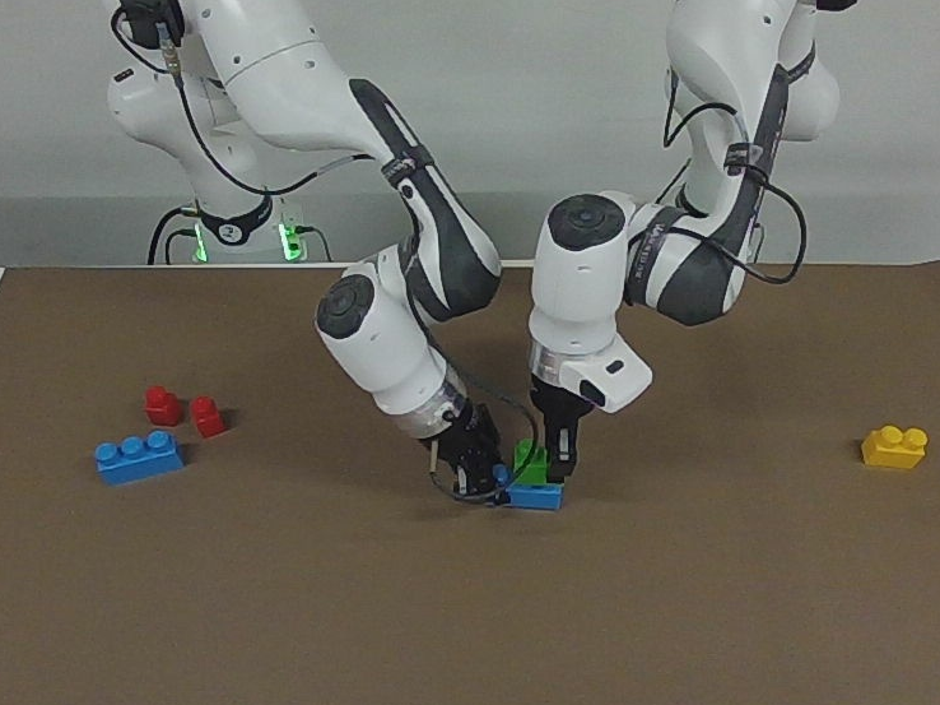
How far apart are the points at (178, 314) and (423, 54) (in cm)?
81.5
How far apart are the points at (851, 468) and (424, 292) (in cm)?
61.9
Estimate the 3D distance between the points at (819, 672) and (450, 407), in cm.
50.9
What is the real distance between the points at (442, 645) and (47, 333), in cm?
74.8
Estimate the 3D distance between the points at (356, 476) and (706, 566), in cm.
45.3
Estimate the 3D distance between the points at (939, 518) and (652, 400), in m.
0.39
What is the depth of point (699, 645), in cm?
89.6
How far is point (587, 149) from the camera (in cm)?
183.6
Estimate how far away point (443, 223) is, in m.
0.79
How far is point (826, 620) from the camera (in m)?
0.91
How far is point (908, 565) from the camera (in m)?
0.95
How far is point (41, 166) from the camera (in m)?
1.78
